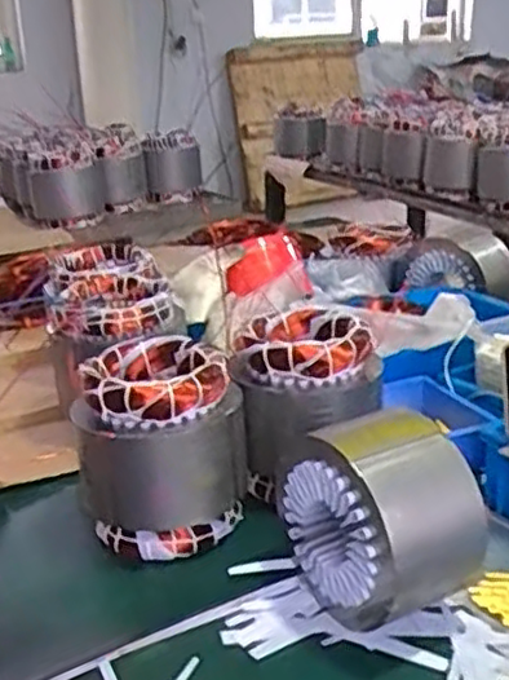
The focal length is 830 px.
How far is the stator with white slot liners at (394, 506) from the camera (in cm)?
64.6
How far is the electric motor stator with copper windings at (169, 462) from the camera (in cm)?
75.1
